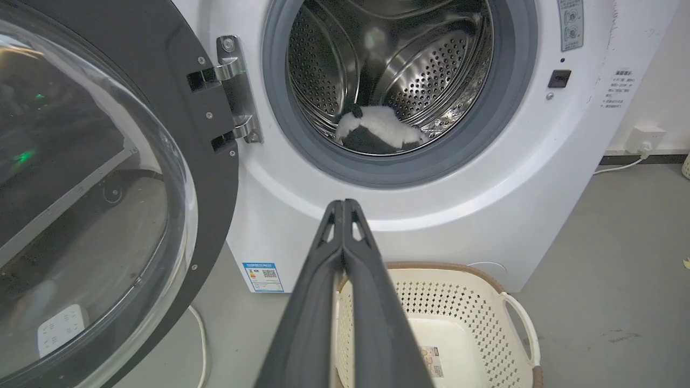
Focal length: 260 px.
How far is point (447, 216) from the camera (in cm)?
44.9
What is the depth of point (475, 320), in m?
0.51
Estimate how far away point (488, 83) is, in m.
0.37
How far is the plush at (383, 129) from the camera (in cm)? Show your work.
True span ≈ 18.6 cm
Endpoints: (337, 128), (422, 131)
Apparent span = √((422 - 337)² + (131 - 128)²) = 85 px
Depth = focal length × true span / apparent span = 260 × 18.6 / 85 = 56.9 cm
